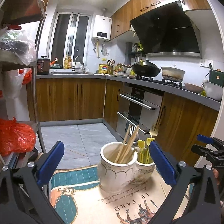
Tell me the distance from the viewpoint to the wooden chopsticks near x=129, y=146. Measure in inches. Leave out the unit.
9.7

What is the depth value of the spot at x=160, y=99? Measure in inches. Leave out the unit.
27.7

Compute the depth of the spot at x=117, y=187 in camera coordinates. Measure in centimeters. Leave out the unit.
20.8

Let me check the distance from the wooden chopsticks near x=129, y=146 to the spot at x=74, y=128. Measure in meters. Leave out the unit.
1.410

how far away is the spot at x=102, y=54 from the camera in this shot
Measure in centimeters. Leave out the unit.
188.2

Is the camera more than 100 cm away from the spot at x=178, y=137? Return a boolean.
False

